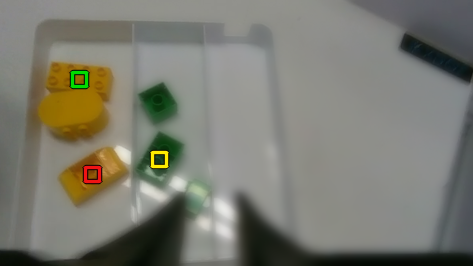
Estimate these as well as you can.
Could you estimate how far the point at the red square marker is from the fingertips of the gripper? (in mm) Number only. 210
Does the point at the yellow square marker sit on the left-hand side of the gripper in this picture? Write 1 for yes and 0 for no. 1
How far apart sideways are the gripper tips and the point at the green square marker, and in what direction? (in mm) 150 left
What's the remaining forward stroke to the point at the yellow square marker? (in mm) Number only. 125
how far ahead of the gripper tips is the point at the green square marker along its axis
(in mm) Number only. 199
